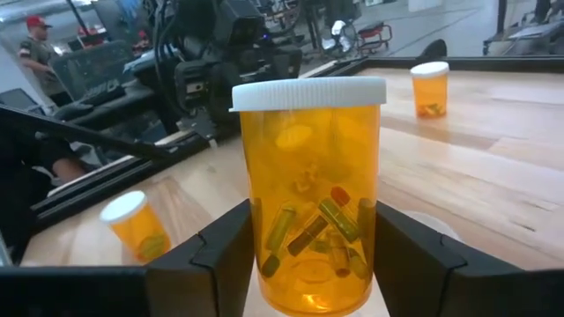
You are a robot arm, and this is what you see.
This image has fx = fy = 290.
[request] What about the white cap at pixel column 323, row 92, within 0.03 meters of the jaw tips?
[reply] Nope.
